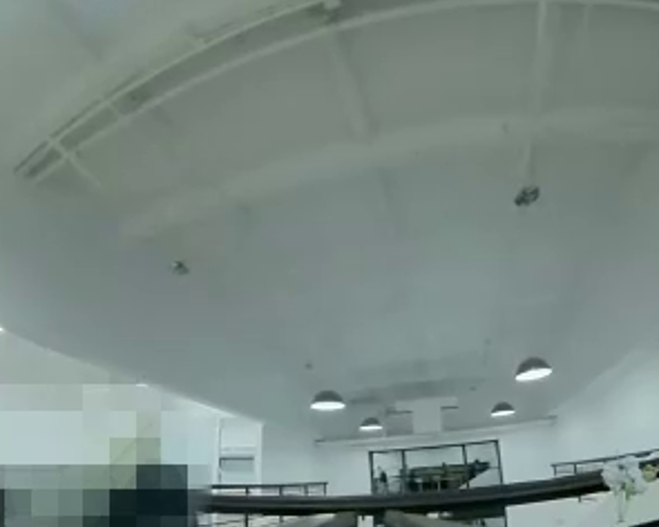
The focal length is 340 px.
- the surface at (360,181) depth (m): 3.00
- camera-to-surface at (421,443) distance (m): 6.09
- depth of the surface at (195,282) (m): 3.92
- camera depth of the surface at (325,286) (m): 4.02
